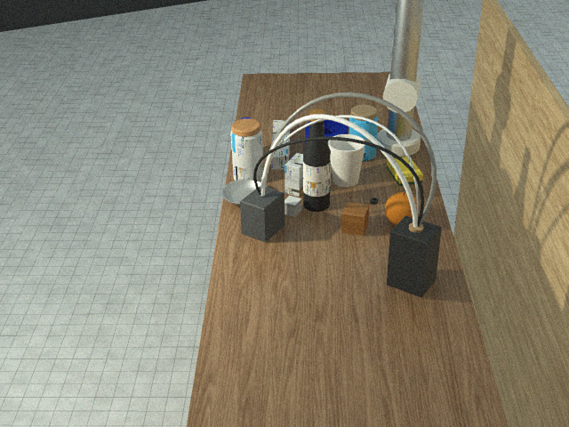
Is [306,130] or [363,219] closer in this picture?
[363,219]

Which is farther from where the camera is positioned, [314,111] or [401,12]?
[401,12]

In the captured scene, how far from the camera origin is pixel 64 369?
2.270 metres

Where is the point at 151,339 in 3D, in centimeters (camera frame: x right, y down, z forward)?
(-40.9, 38.7, 237.2)

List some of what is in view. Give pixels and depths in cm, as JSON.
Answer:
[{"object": "bottle", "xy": [316, 168], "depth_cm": 166.5}, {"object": "cup", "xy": [346, 160], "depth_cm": 176.2}]

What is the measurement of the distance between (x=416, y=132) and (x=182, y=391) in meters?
0.972

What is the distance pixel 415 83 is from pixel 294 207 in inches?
17.61

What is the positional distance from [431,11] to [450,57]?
2.530 feet

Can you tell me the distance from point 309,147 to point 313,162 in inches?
1.32

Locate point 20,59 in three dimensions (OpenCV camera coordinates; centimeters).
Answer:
(-148.2, -86.4, 432.3)

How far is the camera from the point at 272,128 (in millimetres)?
2072

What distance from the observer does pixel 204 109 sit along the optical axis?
3729 millimetres

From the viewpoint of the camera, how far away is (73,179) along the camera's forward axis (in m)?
3.197

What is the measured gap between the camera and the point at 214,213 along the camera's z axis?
2961mm

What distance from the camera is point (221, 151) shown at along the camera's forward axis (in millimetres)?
3372

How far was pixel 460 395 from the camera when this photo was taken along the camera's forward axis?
125.9cm

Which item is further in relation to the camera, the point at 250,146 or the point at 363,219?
the point at 250,146

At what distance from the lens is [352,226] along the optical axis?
1.637 m
